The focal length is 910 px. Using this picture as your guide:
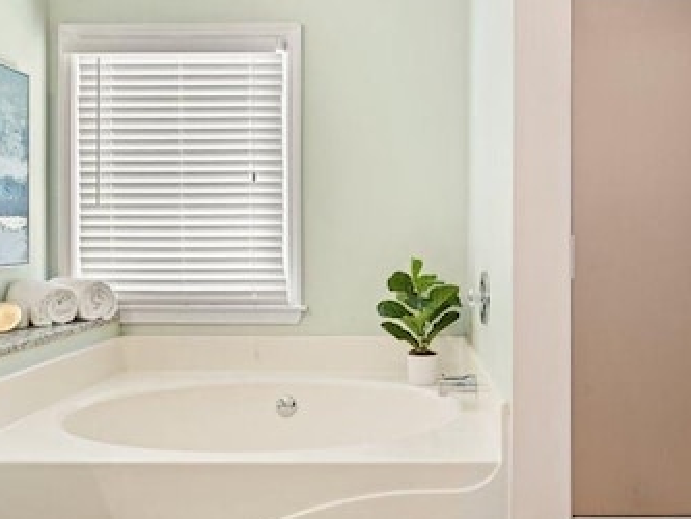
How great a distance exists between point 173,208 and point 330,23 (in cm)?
94

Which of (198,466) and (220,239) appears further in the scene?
(220,239)

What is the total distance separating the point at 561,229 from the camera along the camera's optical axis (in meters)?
2.16

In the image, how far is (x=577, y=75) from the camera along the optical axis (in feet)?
8.73

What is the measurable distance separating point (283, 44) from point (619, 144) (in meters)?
1.41

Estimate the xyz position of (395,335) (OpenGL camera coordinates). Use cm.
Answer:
(18, -27, -323)

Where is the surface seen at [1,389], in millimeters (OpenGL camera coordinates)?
(-990, -372, -2709)

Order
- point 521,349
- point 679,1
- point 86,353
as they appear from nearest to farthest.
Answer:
point 521,349 < point 679,1 < point 86,353

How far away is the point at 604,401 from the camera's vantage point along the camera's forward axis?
8.89ft

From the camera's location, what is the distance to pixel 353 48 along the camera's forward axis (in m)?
3.48

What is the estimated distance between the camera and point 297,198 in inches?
138

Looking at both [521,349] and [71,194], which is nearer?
[521,349]

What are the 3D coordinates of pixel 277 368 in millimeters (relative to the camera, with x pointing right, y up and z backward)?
(-261, -419, -3544)

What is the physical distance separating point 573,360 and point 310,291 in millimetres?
1185

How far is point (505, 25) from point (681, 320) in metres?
1.05

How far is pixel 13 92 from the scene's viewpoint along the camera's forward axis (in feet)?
10.3

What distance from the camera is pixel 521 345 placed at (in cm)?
218

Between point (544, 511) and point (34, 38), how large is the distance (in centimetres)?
246

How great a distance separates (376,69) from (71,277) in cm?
141

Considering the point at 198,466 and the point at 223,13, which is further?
the point at 223,13

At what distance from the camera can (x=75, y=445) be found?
2.49 m

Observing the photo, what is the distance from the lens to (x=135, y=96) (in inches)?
138

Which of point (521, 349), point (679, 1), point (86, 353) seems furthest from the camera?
point (86, 353)
